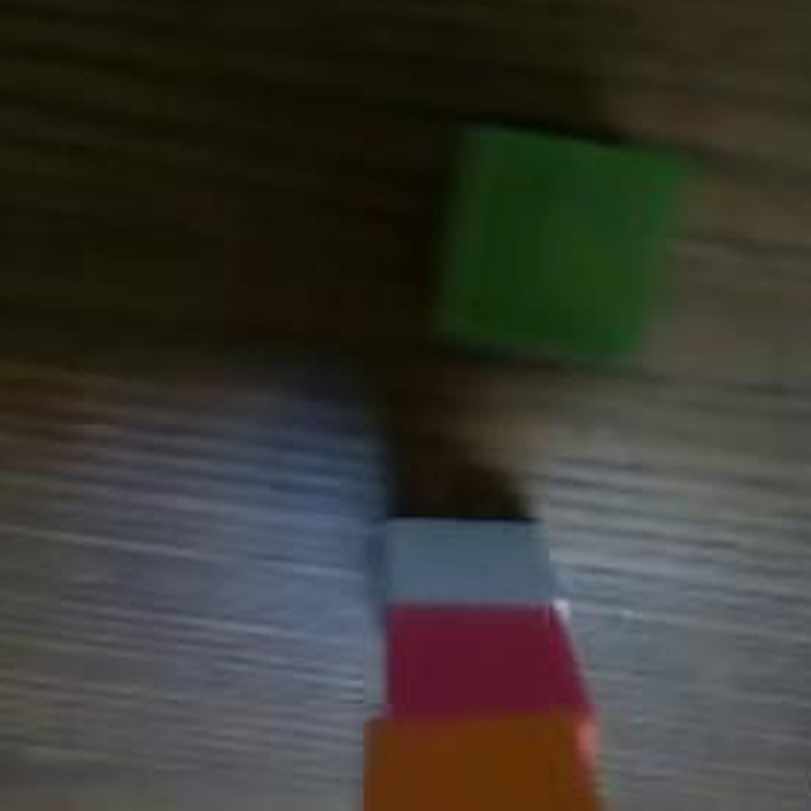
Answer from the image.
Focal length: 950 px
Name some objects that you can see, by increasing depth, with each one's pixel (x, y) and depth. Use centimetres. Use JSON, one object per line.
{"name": "green block", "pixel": [553, 248], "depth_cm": 11.7}
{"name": "red block", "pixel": [443, 661], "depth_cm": 12.3}
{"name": "gray block", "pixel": [422, 559], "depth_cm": 14.9}

